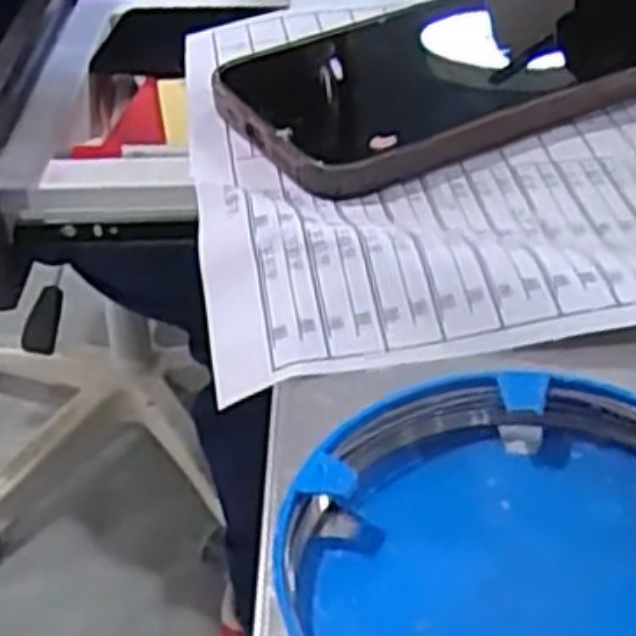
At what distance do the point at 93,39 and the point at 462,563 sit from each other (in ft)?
1.963

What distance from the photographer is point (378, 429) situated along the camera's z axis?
0.205m

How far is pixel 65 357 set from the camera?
4.482 feet

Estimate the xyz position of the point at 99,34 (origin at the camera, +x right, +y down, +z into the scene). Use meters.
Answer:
(-0.151, -0.196, 0.717)

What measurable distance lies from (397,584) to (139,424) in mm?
1189

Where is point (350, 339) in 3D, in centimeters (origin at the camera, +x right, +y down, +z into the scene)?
(0.7, 0.5, 24.1)

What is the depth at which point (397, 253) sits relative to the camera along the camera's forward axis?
0.833 feet

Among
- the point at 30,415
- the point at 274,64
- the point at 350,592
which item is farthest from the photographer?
the point at 30,415

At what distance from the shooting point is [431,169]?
0.301 m

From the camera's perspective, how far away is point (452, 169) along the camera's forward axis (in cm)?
30.1

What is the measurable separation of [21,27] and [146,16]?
0.136 metres

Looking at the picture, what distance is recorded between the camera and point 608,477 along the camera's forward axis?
7.86 inches

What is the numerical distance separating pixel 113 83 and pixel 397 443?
53.2 cm

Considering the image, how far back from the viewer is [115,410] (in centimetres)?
132.0

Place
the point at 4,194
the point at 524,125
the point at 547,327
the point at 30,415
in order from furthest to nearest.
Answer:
the point at 30,415, the point at 4,194, the point at 524,125, the point at 547,327

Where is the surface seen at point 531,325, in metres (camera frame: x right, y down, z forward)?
(0.047, 0.002, 0.236)

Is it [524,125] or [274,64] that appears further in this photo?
[274,64]

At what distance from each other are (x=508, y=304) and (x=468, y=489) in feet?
0.176

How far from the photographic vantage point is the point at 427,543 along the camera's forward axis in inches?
7.60

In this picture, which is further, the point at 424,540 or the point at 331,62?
the point at 331,62

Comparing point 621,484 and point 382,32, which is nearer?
point 621,484

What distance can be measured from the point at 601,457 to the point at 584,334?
0.127ft

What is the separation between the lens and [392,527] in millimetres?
197
